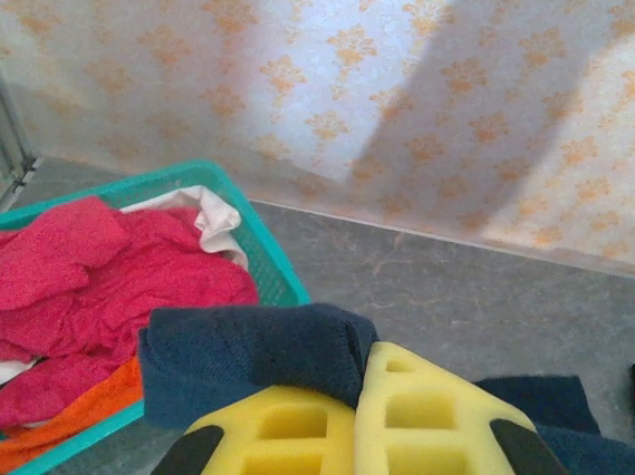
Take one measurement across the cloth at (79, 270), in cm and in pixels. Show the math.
Real size ~ 17.4 cm
Opposite edges: (47, 212), (128, 358)
Size in the image = sqrt((128 - 47)**2 + (358 - 212)**2) = 167 px
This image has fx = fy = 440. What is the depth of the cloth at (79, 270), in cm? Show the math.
Distance = focal length * real size / size in the image = 440 * 17.4 / 167 = 45.8 cm
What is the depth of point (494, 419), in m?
0.063
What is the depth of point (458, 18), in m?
0.485
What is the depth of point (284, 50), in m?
0.520
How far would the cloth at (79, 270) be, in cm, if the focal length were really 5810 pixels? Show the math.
Distance = focal length * real size / size in the image = 5810 * 17.4 / 167 = 605.4 cm
